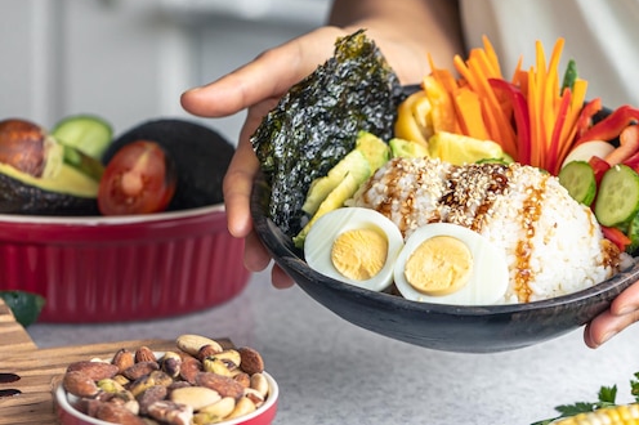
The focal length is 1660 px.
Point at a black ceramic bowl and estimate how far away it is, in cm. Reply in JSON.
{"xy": [476, 320], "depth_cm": 74.6}
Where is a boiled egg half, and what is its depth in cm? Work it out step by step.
Pixel: (451, 267)
Edge pixels: (397, 260), (508, 274)
Size in the image = sqrt((508 - 397)^2 + (274 - 260)^2) = 112 px
True size ≈ 5.4 cm
Depth = focal length * true size / size in the image = 1660 * 5.4 / 112 = 80.0 cm
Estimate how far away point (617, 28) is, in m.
1.093
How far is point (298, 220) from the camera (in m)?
0.877
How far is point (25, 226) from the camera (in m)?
0.940
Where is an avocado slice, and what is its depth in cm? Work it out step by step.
Pixel: (334, 200)
Edge pixels: (294, 244), (367, 168)
Size in the image = sqrt((367 - 294)^2 + (244 - 168)^2) = 105 px
True size ≈ 5.6 cm
Depth = focal length * true size / size in the image = 1660 * 5.6 / 105 = 88.5 cm
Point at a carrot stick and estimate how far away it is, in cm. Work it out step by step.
Pixel: (558, 133)
Edge pixels: (549, 171), (567, 88)
Size in the image = sqrt((567 - 549)^2 + (171 - 88)^2) = 85 px
True size ≈ 4.7 cm
Depth = focal length * true size / size in the image = 1660 * 4.7 / 85 = 91.8 cm
